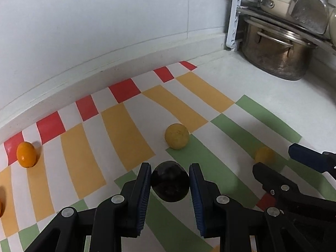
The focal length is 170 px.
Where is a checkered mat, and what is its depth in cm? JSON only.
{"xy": [84, 136], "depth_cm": 20.7}
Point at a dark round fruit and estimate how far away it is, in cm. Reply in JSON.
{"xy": [170, 182], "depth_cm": 10.9}
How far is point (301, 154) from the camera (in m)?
0.140
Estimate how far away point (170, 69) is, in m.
0.308
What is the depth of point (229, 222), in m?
0.060
